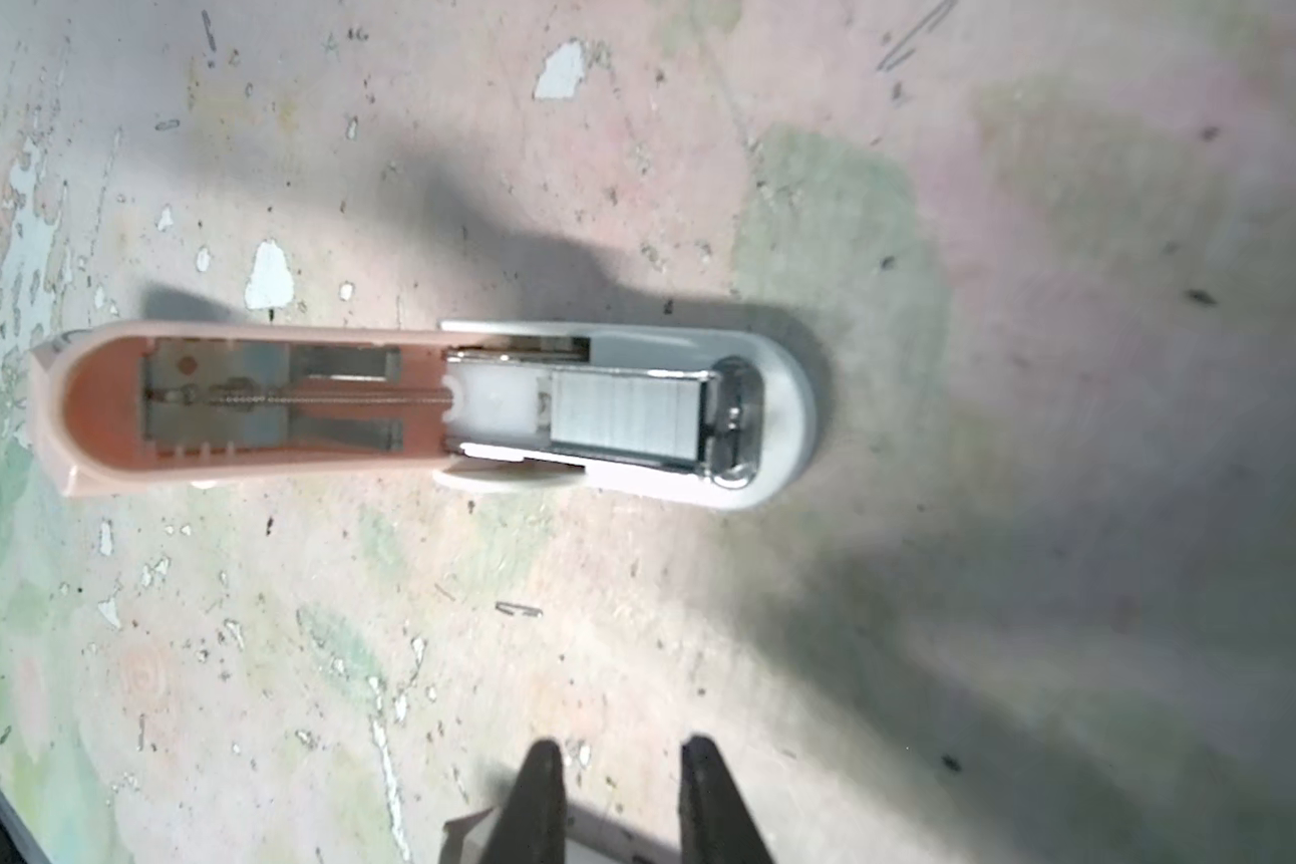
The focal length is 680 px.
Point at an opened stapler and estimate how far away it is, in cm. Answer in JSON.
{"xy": [427, 406], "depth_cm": 11.7}
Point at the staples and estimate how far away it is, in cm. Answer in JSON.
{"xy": [628, 406], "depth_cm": 10.9}
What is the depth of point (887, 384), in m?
0.10
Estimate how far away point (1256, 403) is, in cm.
8.3
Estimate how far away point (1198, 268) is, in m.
0.09
